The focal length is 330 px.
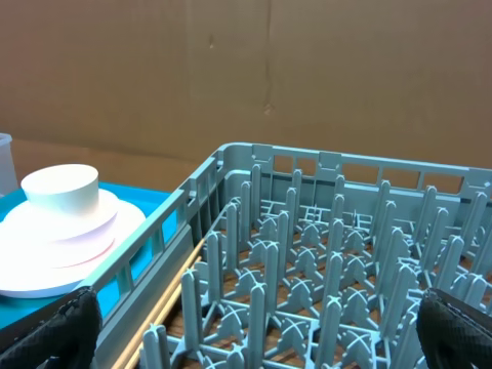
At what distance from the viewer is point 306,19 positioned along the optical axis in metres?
0.513

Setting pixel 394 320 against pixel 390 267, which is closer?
pixel 394 320

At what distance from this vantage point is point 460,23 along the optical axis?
450 mm

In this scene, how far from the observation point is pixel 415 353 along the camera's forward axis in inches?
9.01

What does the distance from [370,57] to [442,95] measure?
0.124 metres

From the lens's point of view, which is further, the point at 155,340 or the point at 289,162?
the point at 289,162

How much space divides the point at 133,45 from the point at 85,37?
0.358 feet

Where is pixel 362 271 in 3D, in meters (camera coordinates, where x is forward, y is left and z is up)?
(0.352, -0.125, -0.093)

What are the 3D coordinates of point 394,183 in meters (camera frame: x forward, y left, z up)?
(0.483, -0.221, 0.001)

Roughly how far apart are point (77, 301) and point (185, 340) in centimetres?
20.1

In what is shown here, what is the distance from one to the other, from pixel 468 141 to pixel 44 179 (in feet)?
1.944

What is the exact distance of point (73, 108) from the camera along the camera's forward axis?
737 mm

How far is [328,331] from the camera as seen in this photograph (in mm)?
242

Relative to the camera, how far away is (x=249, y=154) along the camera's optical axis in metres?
0.475

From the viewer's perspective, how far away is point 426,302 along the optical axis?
8.9cm

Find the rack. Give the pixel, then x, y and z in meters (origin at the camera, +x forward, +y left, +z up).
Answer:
(363, 267), at (0.353, -0.126, -0.090)

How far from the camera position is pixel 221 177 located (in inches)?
18.38

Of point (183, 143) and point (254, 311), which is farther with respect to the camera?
point (183, 143)
